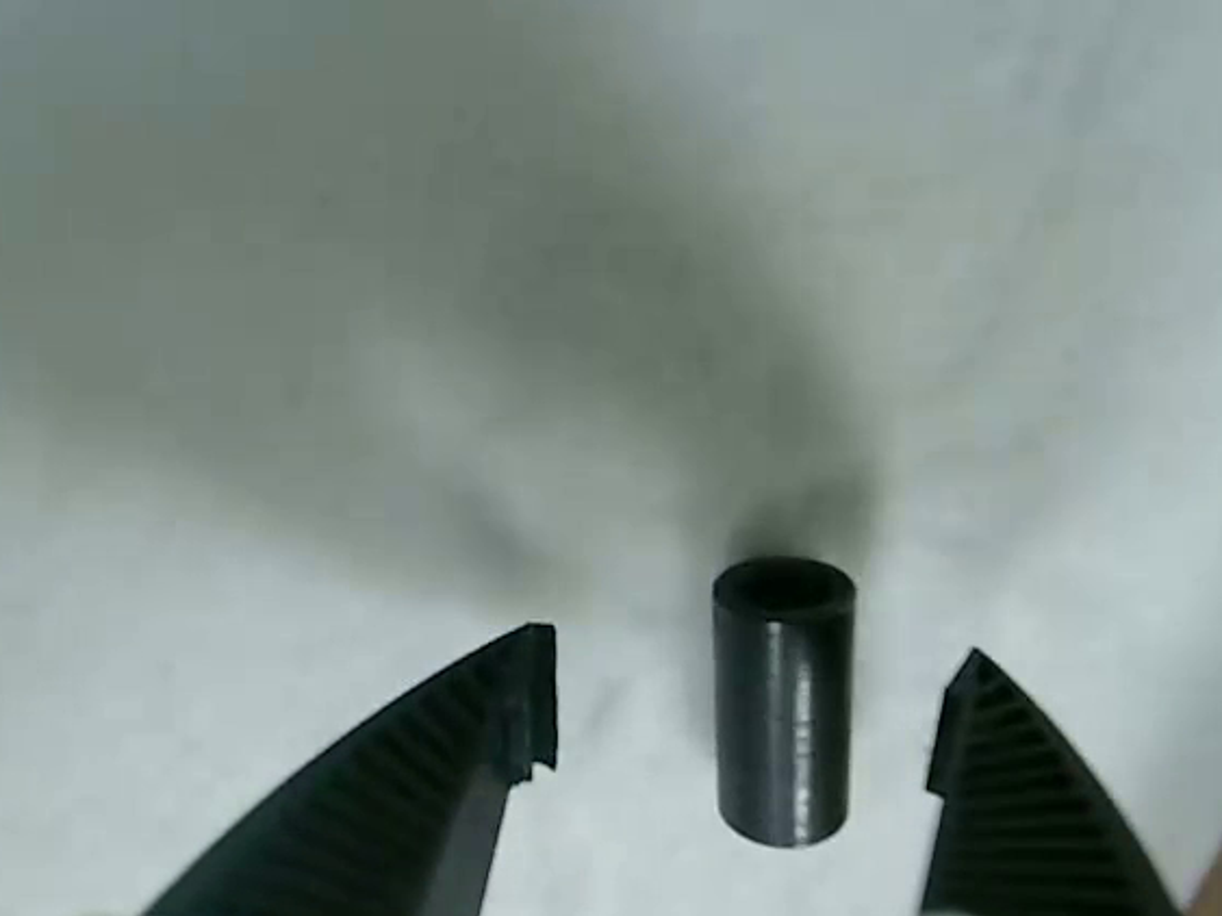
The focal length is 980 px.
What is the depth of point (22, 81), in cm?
10.9
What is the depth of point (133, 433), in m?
0.126
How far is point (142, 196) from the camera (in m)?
0.116
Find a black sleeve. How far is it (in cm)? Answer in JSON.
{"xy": [784, 700], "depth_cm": 13.1}
